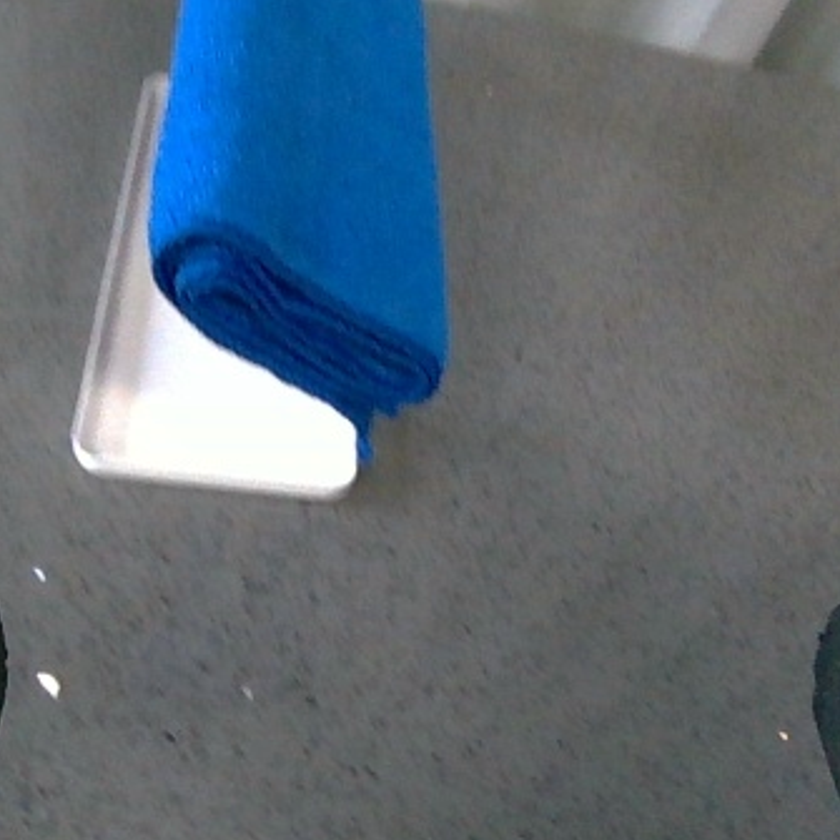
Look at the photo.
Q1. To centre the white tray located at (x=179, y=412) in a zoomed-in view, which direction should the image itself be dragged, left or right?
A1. Right.

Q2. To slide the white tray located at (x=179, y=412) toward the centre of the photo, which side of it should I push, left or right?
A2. Left.

